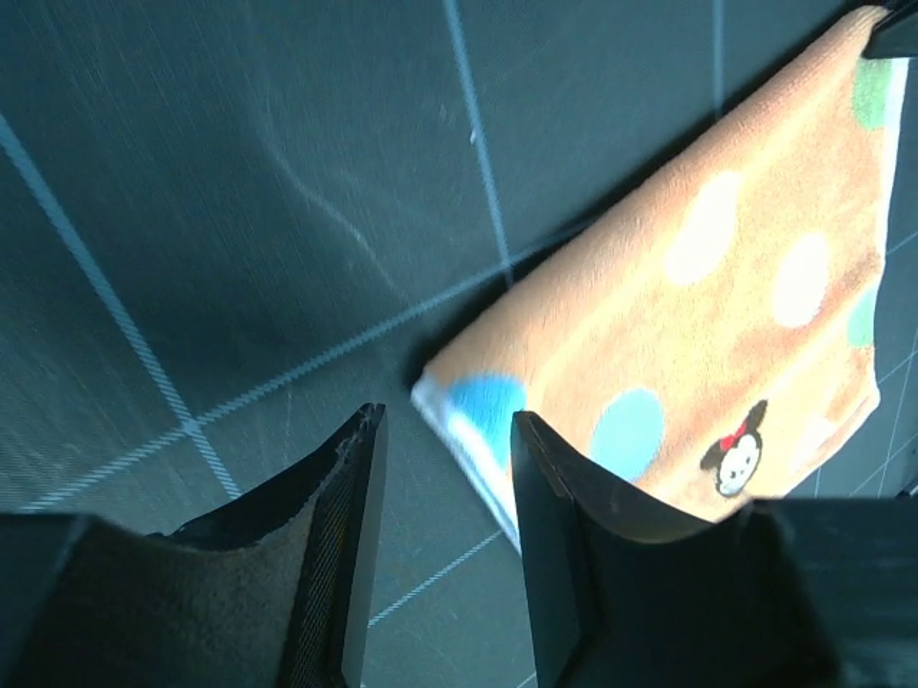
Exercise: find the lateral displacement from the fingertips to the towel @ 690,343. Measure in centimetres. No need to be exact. 10 centimeters right
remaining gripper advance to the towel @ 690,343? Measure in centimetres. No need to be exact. 7 centimeters
